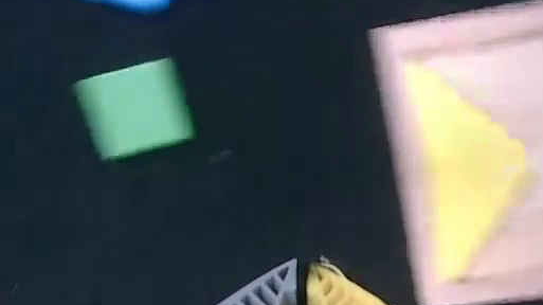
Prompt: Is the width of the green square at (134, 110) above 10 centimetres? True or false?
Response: false

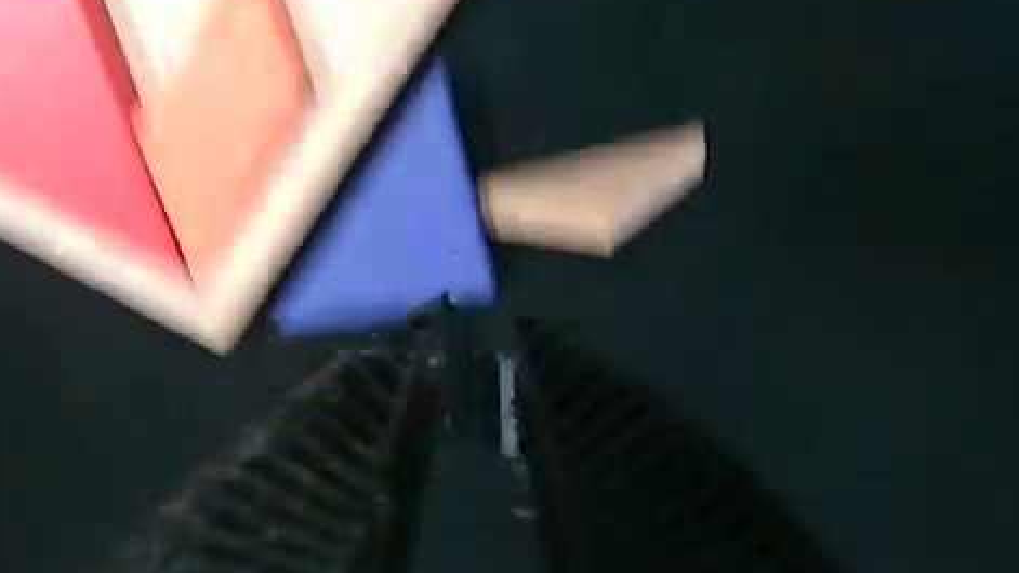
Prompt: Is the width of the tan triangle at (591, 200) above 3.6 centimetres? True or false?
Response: false

